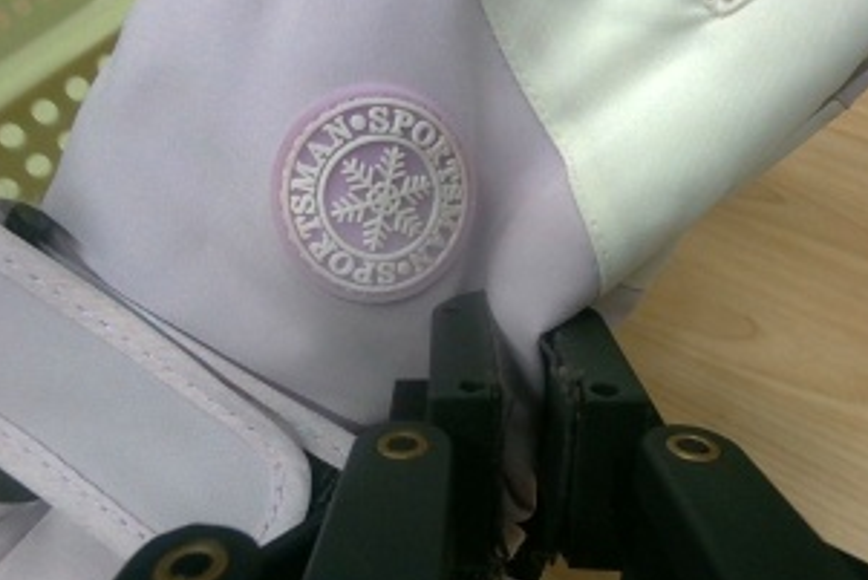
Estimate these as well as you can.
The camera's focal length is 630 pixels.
* **the round snowflake badge width, estimated:** 27 mm
* **the round snowflake badge distance to camera:** 89 mm
